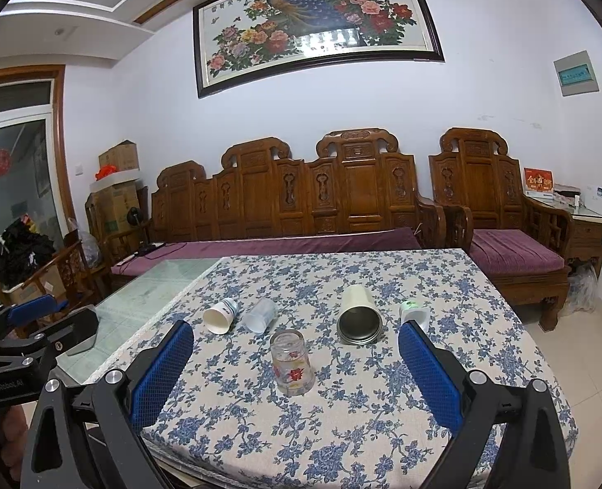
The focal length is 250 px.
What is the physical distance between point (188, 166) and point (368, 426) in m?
2.072

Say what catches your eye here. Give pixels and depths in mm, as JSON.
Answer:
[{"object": "cream steel tumbler", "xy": [357, 316], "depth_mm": 494}, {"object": "floral tablecloth", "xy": [339, 419], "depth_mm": 315}, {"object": "frosted plastic cup", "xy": [260, 316], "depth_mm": 551}, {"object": "small green-and-white cup", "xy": [413, 312], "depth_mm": 468}, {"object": "white paper cup", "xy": [219, 316], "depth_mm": 556}]

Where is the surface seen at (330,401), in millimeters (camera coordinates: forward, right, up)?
(354, 50, -254)

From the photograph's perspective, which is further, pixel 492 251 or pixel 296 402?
pixel 492 251

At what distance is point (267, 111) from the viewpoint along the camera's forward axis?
159.9cm

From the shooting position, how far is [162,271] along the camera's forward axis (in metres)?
1.040

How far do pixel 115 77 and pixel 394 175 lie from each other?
9.807ft

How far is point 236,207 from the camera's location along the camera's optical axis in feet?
5.851

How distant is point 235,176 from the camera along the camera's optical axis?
175.7cm

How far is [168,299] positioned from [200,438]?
1.888ft

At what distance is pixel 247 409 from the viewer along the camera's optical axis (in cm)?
35.0

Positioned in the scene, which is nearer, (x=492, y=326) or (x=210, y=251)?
(x=492, y=326)

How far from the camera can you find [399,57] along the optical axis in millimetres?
1249

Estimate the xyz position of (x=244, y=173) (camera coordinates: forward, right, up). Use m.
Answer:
(1.734, -0.399, 0.509)

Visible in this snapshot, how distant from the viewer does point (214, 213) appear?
1837mm

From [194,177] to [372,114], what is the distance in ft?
4.611

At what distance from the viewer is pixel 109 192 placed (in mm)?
1659

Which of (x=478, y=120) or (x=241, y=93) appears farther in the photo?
(x=241, y=93)
